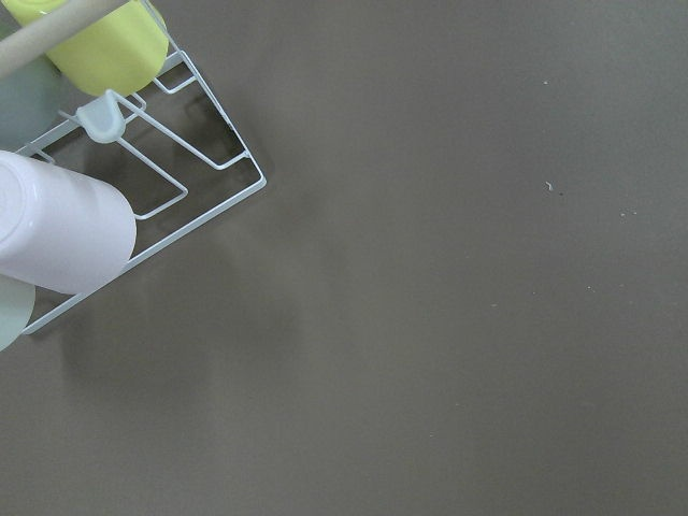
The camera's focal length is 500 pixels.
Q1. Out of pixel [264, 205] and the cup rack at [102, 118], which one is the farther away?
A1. Pixel [264, 205]

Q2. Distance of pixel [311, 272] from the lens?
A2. Approx. 39.0 centimeters

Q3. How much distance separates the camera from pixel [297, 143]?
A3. Approx. 40.3 centimeters

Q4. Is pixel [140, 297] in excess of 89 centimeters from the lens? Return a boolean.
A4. False

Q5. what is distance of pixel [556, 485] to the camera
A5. Approx. 36.6 centimeters

